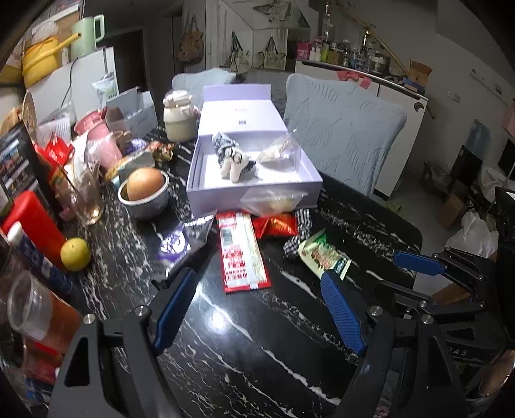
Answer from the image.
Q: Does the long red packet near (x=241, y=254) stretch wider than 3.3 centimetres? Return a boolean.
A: true
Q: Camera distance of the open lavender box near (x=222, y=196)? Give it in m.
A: 0.302 metres
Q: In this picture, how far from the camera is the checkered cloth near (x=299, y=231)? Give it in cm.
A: 27.6 centimetres
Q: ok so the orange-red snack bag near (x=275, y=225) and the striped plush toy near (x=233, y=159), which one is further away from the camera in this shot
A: the striped plush toy
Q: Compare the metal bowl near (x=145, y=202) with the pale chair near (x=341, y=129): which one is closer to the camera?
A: the metal bowl
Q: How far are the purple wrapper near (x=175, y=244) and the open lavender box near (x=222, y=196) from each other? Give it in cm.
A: 10.6 centimetres
